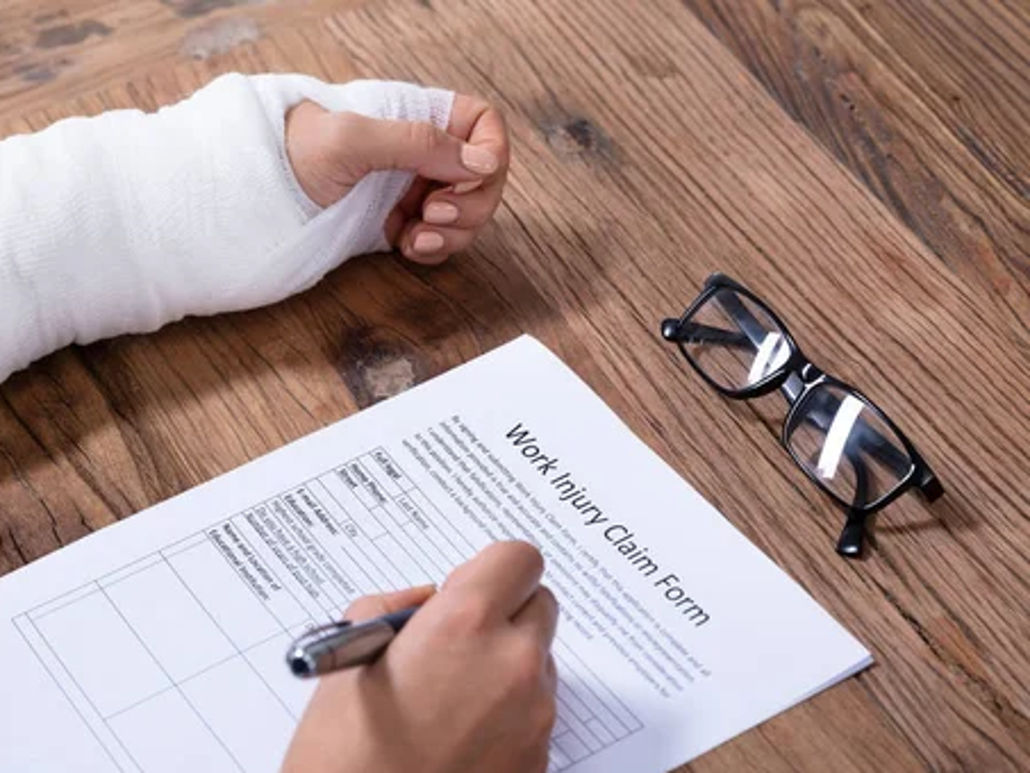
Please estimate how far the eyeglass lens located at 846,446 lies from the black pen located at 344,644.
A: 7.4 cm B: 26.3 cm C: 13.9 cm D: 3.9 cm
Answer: B
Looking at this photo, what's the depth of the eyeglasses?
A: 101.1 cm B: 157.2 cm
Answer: A
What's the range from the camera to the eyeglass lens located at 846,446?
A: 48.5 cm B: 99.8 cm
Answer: B
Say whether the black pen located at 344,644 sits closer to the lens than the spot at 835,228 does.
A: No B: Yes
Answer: B
